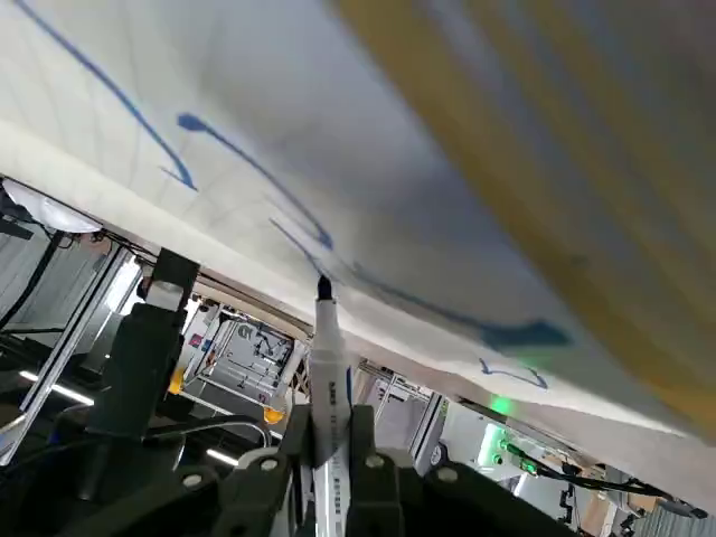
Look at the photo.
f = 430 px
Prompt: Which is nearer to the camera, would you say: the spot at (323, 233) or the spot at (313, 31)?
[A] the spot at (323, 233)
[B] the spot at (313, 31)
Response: B

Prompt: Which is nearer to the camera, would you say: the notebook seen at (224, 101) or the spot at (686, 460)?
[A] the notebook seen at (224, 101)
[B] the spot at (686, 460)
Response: A

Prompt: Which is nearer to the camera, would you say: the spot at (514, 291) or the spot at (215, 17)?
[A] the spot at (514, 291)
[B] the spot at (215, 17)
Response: B

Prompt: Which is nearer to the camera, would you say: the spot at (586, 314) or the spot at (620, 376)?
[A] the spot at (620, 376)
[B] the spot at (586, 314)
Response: B

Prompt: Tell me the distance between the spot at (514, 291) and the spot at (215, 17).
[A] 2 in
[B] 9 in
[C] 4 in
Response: A

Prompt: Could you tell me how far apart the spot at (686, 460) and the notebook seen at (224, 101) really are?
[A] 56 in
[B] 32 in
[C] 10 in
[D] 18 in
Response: C

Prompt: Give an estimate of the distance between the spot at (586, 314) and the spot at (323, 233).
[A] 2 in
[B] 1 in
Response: A

